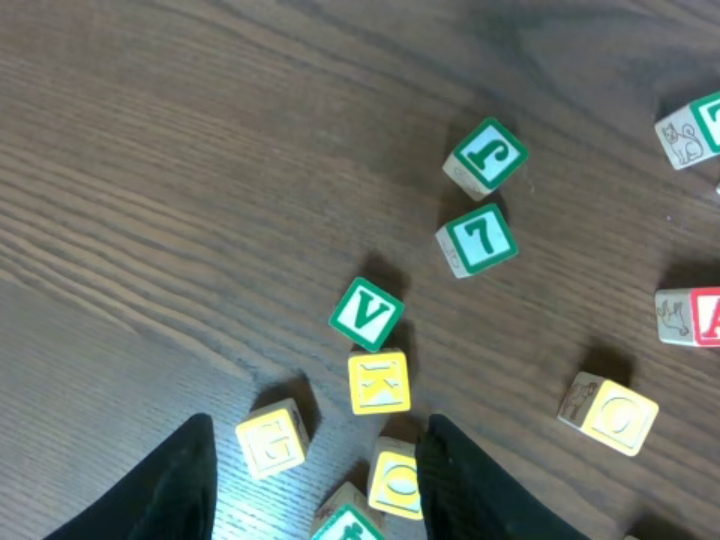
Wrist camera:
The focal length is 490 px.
<question>Which way is the yellow block at 377,369 from the fingertips, left or right, and how far, in centimeters? Tell me briefly.</question>
<answer>About 3.4 cm to the right.</answer>
<question>What distance along the pointing axis separates the jaws from the yellow-edged block at 270,432, in centimeters? Tell me briefly.</question>
<answer>The yellow-edged block at 270,432: 12.2 cm.</answer>
<question>Please tell me the depth of the yellow block at 377,369 as seen from the camera. Answer in centimeters. Answer in a sentence.</question>
<answer>The camera is 25.5 cm from the yellow block at 377,369.</answer>
